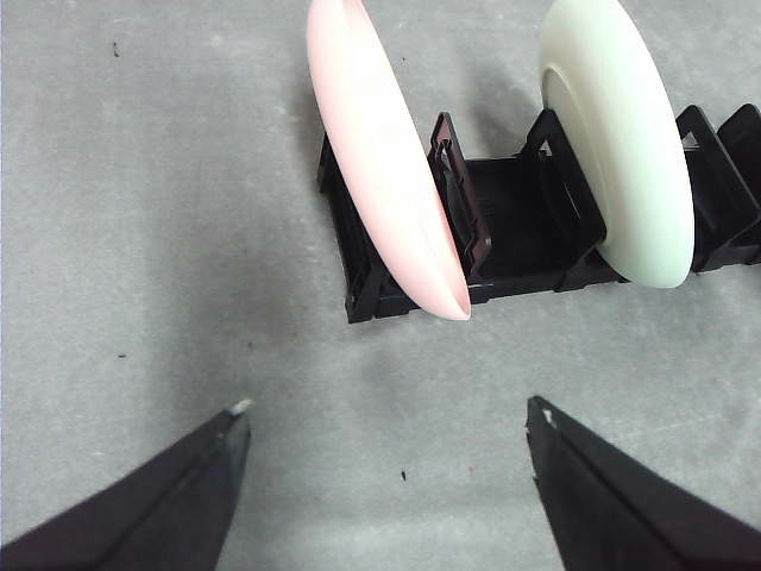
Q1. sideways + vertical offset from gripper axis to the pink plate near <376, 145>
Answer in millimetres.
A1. 7 millimetres to the left and 46 millimetres up

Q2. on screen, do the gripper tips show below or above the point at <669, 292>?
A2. below

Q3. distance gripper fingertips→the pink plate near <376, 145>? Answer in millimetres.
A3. 147 millimetres

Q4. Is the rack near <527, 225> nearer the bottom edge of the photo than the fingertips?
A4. no

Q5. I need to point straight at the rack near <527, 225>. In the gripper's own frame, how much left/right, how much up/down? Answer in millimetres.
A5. 106 millimetres to the right and 32 millimetres down

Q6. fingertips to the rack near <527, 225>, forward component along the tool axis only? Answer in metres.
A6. 0.305 metres

